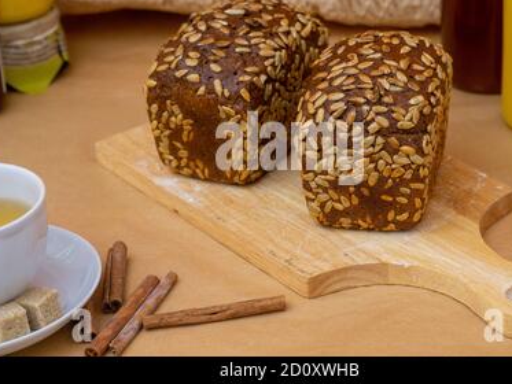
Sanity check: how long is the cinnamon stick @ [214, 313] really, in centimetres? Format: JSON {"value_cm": 8.1}
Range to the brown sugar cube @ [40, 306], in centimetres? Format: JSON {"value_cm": 103.7}
